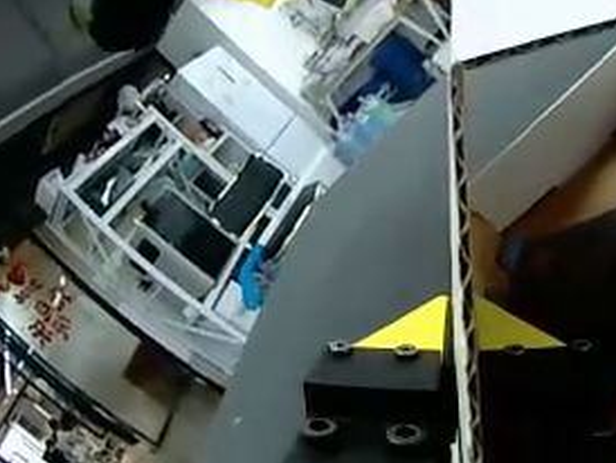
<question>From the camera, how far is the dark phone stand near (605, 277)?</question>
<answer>0.148 metres</answer>
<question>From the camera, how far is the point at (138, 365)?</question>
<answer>4.052 metres</answer>
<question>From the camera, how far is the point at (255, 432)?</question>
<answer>0.432 metres</answer>
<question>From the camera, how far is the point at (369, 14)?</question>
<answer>4.293 metres</answer>
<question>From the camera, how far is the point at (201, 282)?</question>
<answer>3.184 metres</answer>
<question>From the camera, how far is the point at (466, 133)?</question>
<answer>0.428 metres</answer>
